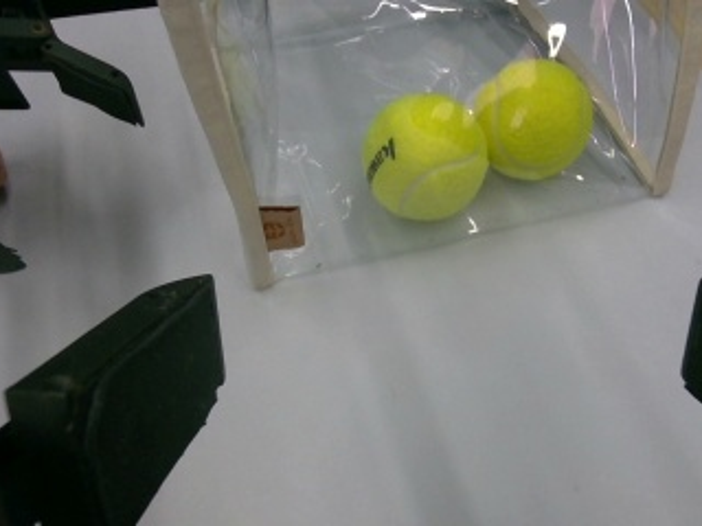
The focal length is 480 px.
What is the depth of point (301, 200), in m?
0.278
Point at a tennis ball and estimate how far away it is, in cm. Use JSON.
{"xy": [424, 152], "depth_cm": 22.7}
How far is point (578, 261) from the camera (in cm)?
26.5
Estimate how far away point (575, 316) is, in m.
0.248
